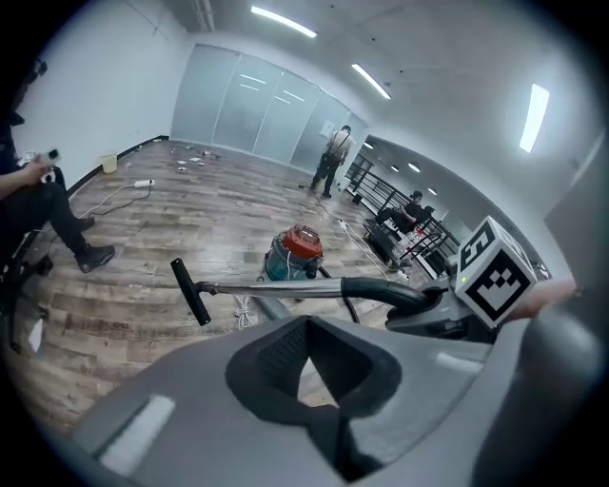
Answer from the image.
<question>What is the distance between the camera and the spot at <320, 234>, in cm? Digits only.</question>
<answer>180.3</answer>
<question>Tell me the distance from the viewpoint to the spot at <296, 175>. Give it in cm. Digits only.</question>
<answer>362.4</answer>
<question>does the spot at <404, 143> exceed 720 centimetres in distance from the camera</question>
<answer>no</answer>
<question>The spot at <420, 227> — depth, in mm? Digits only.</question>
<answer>2979</answer>
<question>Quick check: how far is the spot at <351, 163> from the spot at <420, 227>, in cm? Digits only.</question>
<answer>333.9</answer>
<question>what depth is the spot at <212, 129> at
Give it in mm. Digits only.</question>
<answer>2700</answer>
